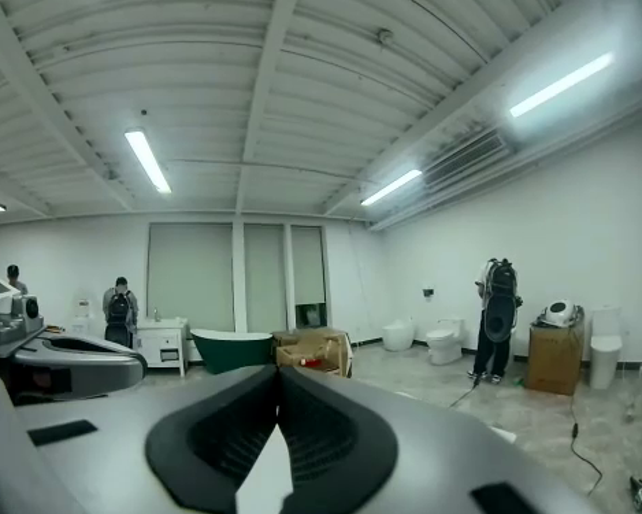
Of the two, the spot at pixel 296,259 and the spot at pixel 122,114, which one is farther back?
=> spot at pixel 296,259
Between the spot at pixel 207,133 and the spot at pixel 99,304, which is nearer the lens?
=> spot at pixel 207,133
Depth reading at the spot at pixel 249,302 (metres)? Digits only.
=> 3.56
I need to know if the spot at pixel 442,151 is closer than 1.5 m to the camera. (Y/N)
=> N
